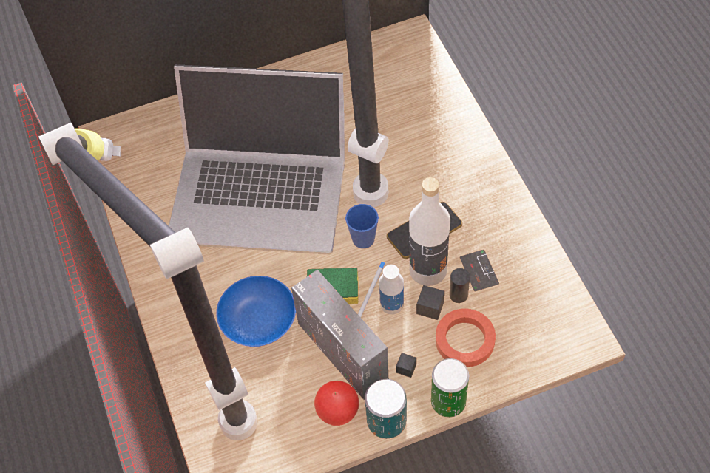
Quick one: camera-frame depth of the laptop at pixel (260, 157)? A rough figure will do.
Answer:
2.3 m
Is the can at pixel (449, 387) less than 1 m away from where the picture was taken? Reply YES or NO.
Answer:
NO
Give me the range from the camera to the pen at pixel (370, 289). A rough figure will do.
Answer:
2.1 m
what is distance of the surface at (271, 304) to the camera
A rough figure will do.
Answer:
2.1 m
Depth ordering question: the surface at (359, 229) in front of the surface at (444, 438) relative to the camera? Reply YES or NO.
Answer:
YES
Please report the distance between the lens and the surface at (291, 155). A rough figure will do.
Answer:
2.3 m
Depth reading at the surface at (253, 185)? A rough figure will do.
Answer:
2.3 m
